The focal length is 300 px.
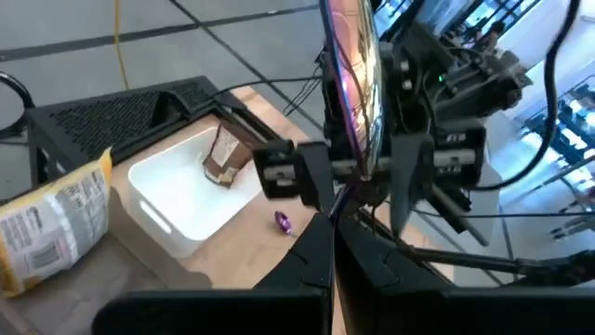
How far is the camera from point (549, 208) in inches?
165.24

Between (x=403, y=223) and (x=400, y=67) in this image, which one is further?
(x=400, y=67)

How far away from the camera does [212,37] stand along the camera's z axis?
2.530 meters

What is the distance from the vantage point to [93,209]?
0.329m

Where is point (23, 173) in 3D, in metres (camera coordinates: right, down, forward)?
(-1.074, 0.012, 1.158)

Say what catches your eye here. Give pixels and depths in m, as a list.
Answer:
- iridescent spoon (350,64): 0.092 m
- white bin (181,195): 0.498 m

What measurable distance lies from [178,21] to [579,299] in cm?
285.1

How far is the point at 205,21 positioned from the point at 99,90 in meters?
1.362

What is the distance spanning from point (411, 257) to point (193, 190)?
470 millimetres

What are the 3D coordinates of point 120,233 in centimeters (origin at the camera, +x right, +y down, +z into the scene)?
(-24.1, 8.4, 40.1)

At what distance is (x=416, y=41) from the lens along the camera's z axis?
0.270 meters

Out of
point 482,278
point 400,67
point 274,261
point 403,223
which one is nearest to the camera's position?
point 403,223

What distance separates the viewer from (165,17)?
7.738 ft

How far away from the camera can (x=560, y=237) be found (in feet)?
12.607

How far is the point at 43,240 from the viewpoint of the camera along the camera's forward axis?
28.5 cm

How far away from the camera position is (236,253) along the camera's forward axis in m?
0.490

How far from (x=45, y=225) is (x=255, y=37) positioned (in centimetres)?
296.1

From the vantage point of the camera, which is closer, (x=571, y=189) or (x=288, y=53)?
(x=288, y=53)
